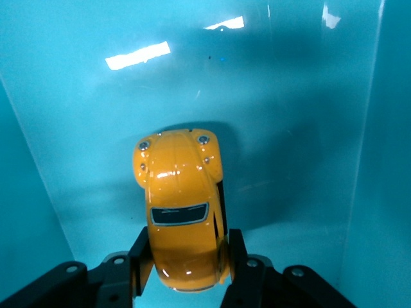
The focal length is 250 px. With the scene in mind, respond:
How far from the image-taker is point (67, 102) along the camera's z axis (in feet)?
0.524

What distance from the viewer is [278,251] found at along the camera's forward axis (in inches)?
7.43

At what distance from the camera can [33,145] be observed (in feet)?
0.567

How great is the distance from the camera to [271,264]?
121mm

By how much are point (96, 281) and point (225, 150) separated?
0.332 feet

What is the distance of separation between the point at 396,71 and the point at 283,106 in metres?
0.056

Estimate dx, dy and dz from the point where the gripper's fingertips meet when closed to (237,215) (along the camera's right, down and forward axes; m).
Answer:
(0.032, -0.020, 0.017)

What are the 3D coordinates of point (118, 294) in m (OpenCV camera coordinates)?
(-0.032, 0.049, 0.088)

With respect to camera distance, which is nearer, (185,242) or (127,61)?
(185,242)

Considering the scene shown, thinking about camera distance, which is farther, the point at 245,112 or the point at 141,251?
the point at 245,112

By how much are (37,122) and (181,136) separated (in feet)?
0.348

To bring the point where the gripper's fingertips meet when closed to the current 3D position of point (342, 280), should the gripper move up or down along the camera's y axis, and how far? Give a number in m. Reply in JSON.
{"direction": "down", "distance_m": 0.036}

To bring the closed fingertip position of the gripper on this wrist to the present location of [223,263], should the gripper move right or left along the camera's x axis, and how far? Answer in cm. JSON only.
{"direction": "right", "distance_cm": 1.9}

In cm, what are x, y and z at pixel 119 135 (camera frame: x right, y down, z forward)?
(-5.9, -1.4, 16.6)

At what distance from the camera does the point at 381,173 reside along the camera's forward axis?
143 millimetres

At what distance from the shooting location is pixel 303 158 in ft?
0.521

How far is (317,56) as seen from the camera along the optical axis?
0.134 meters

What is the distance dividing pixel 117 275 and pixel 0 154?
0.378 ft

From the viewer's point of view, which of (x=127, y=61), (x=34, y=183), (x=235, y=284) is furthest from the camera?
(x=34, y=183)

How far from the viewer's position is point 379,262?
150 millimetres

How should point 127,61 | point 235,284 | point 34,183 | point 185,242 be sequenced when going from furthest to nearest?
point 34,183 → point 127,61 → point 185,242 → point 235,284

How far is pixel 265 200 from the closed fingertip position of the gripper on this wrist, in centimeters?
6.0

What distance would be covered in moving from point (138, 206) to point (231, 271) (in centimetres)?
8.7

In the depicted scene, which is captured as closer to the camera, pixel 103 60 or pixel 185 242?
pixel 185 242

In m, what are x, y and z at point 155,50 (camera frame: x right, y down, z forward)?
(-0.030, -0.062, 0.144)

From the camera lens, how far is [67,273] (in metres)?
0.105

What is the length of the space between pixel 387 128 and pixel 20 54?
0.217 meters
